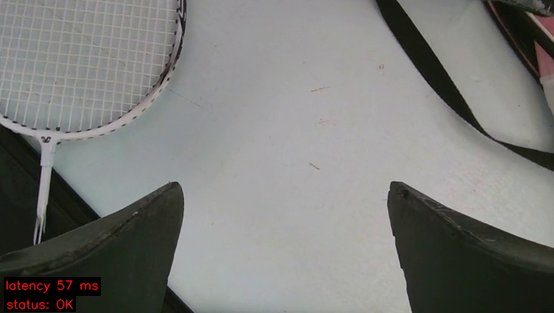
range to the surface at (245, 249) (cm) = 30.4
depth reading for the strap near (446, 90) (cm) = 29.6
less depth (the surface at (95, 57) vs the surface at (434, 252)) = surface at (434, 252)
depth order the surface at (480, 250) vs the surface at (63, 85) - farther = surface at (63, 85)
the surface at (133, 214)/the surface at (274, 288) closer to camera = surface at (133, 214)
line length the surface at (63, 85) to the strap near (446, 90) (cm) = 33.7
